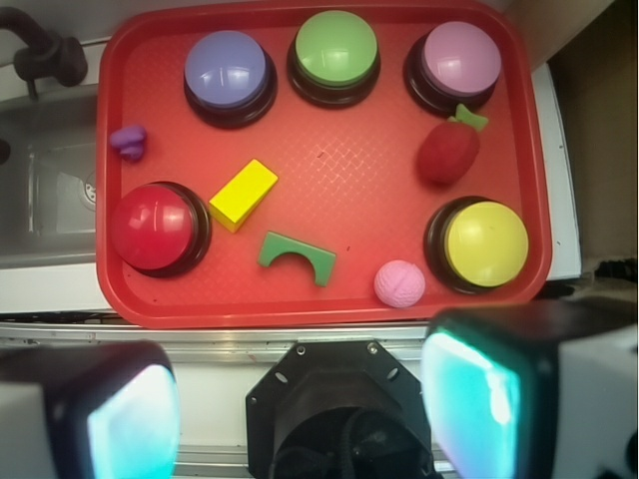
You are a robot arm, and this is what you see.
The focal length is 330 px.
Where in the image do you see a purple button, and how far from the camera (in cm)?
(x=228, y=75), 27.2 cm

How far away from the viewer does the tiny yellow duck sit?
I can't tell, because I don't see any tiny yellow duck.

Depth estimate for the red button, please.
26.9 cm from the camera.

